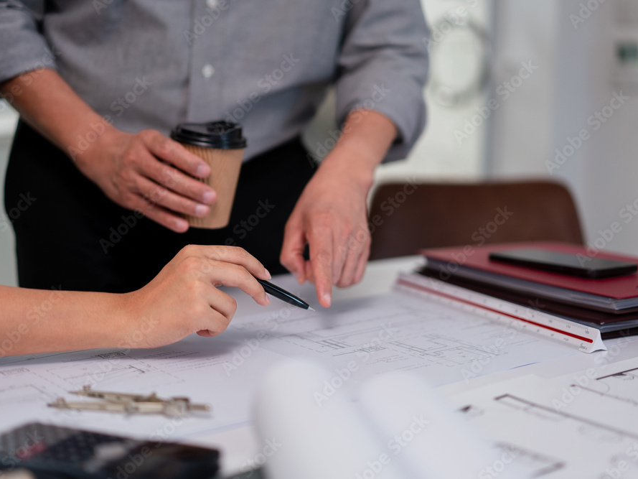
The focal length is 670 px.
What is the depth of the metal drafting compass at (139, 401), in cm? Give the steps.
Opposite edges: (57, 398), (210, 410)
Physical size ≈ 13.5 cm
Size in the image = sqrt((210 - 57)^2 + (410 - 398)^2) = 153 px
Depth = focal length * physical size / size in the image = 670 * 13.5 / 153 = 59.1 cm
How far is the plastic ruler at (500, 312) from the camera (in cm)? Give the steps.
Opposite edges: (398, 277), (605, 346)
Physical size ≈ 30.1 cm
Size in the image = sqrt((605 - 398)^2 + (346 - 277)^2) = 218 px
Depth = focal length * physical size / size in the image = 670 * 30.1 / 218 = 92.5 cm
